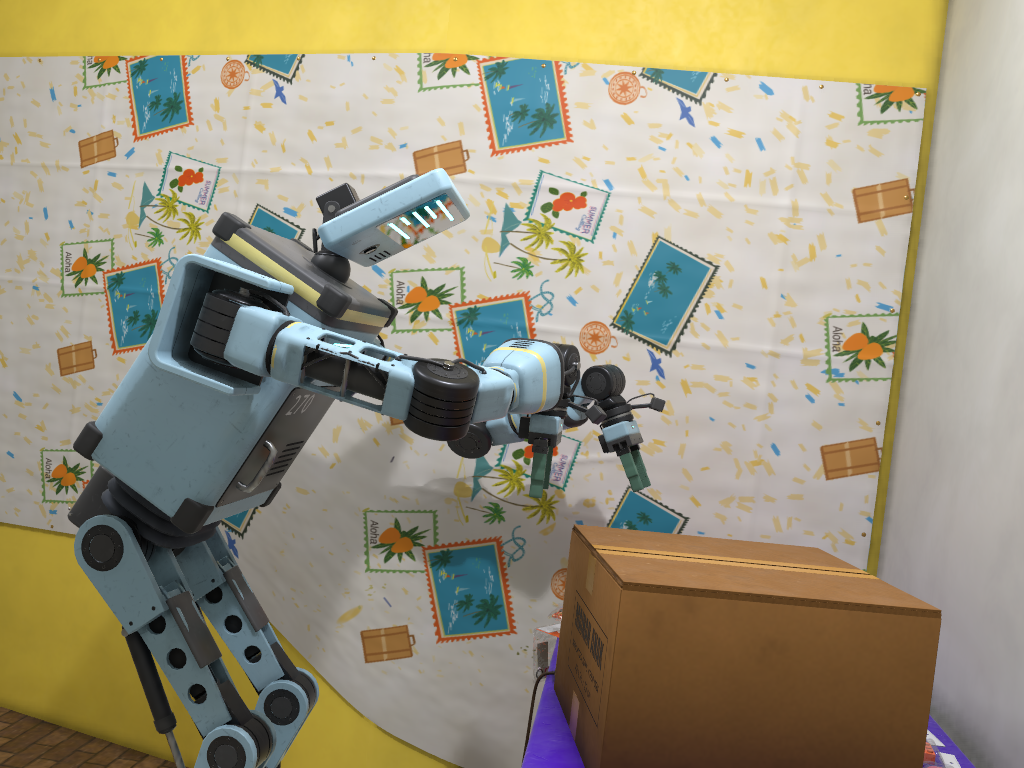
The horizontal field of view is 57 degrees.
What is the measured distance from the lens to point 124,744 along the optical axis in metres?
2.463

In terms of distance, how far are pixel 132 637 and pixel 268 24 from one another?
152.1cm

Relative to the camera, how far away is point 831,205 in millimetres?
2042

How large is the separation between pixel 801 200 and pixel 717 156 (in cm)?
20.6

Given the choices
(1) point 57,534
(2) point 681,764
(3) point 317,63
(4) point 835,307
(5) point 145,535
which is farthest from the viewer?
(1) point 57,534

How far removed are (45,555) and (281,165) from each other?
4.117 ft

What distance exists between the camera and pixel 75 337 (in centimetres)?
252.4

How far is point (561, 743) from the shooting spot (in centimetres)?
126.1

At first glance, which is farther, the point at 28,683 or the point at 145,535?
the point at 28,683

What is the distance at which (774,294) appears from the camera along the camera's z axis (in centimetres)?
205.9

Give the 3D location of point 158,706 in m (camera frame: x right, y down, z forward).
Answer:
(-0.584, 0.533, 1.559)

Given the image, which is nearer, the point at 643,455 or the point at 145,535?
the point at 145,535

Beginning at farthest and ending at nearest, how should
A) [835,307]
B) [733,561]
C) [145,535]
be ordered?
[835,307] > [145,535] > [733,561]

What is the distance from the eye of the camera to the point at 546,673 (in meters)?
1.526

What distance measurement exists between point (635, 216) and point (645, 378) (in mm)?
361

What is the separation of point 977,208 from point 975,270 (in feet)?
0.391

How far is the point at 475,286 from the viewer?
214.8cm

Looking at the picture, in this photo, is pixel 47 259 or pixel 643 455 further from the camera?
pixel 47 259

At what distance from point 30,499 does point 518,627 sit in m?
1.421

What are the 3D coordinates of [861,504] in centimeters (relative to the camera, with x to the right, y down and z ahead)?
(75.9, 26.2, 204.8)

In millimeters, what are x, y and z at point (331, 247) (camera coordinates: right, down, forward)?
(-285, -215, 1487)

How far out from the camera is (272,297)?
143.9 cm

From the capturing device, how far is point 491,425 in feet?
6.292
